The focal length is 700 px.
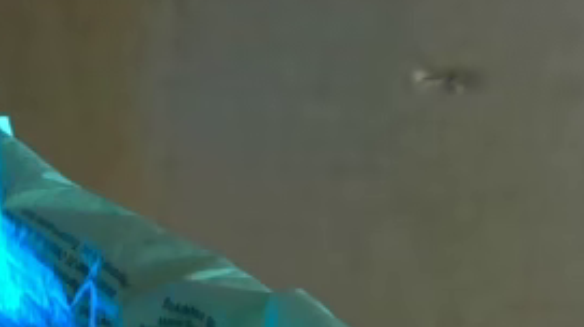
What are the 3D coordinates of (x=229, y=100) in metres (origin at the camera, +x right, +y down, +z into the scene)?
(-0.021, -0.021, 0.232)

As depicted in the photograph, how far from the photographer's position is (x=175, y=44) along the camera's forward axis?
228mm

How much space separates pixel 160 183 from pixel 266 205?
0.04 meters

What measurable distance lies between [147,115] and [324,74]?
6.1 cm

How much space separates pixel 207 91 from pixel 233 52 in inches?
0.61

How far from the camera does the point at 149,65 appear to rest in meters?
0.23

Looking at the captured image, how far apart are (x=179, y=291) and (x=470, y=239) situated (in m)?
0.15

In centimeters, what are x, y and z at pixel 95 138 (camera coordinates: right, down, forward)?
(-6.9, -0.9, 24.2)

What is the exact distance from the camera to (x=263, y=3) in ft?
0.72

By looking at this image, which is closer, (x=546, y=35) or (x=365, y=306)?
(x=546, y=35)

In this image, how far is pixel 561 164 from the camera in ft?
0.74

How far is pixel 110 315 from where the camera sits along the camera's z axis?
102 mm

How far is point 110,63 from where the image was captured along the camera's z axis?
0.23 meters

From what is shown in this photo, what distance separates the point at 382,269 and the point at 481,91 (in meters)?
0.07

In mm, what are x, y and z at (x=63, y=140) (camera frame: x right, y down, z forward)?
(-82, -8, 244)

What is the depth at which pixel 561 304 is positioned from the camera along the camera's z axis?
238 millimetres

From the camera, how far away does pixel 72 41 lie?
0.23 m

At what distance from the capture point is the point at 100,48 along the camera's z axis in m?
0.23

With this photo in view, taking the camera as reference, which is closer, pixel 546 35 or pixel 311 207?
pixel 546 35

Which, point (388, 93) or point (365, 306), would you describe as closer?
point (388, 93)

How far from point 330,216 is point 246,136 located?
1.55 inches
